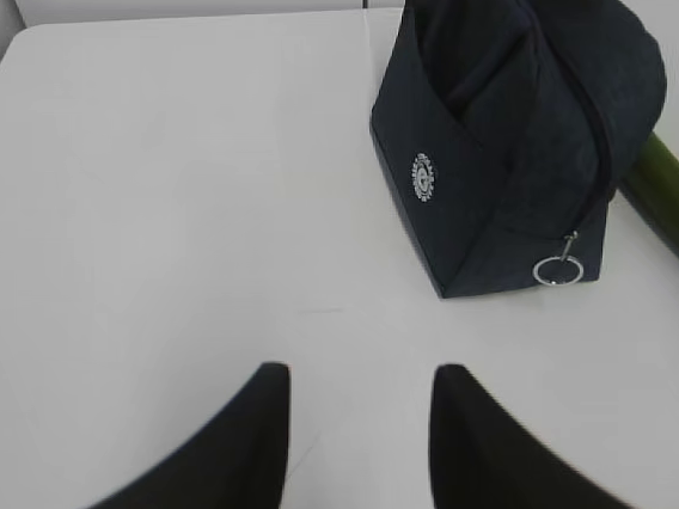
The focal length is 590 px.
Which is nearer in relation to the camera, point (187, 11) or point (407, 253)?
point (407, 253)

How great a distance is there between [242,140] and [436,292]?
0.203 m

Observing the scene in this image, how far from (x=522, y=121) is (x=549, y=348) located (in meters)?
0.145

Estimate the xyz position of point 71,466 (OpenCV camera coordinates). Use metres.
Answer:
(-0.137, 0.109, 0.310)

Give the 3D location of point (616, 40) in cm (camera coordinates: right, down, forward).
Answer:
(13.7, -10.6, 28.8)

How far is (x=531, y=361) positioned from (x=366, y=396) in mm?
102

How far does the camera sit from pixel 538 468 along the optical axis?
3.14 inches

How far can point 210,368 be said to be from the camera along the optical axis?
0.345 metres

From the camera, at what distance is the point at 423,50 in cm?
38.1

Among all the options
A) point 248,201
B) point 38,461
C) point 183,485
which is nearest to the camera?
point 183,485

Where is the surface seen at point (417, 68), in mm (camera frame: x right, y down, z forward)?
(51, -121, 379)

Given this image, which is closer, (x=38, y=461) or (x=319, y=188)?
(x=38, y=461)

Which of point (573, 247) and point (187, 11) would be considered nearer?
point (573, 247)

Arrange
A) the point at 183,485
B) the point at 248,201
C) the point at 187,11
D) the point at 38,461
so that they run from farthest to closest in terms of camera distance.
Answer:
1. the point at 187,11
2. the point at 248,201
3. the point at 38,461
4. the point at 183,485

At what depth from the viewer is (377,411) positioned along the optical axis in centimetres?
33.1

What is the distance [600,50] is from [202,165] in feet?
0.943

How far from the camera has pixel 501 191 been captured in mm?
308

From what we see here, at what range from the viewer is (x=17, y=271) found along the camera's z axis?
38.5 centimetres

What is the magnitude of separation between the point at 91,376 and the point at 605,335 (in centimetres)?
30.7

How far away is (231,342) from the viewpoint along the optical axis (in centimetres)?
35.6

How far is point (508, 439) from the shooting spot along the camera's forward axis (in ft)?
0.288

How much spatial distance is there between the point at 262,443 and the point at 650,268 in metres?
0.382

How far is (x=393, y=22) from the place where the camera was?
1.921ft
